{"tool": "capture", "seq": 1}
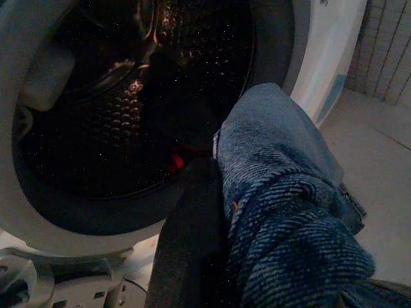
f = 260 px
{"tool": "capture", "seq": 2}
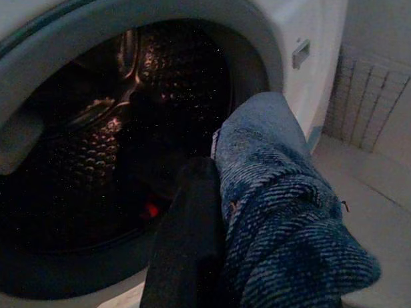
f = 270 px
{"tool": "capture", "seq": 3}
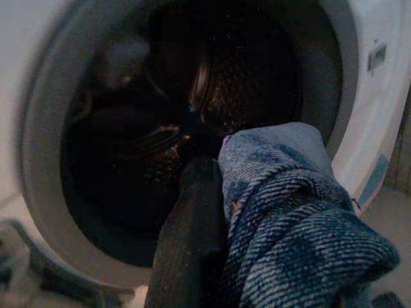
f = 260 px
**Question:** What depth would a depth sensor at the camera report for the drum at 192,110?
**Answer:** 0.747 m

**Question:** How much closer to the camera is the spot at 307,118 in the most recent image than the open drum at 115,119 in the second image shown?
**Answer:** 0.298 m

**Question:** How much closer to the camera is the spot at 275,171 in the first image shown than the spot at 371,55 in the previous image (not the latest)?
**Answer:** 0.377 m

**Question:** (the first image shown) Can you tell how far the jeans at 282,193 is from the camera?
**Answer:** 0.059 m

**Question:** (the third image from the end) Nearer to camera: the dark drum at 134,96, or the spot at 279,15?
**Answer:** the spot at 279,15

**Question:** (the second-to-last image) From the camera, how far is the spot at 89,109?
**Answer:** 0.657 m

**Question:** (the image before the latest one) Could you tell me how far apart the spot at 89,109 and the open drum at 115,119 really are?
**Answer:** 0.065 m

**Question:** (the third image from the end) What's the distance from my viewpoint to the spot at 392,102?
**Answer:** 0.601 m

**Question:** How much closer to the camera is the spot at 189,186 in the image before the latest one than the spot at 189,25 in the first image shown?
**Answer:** 0.512 m

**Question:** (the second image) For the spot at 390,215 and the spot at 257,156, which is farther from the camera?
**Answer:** the spot at 390,215

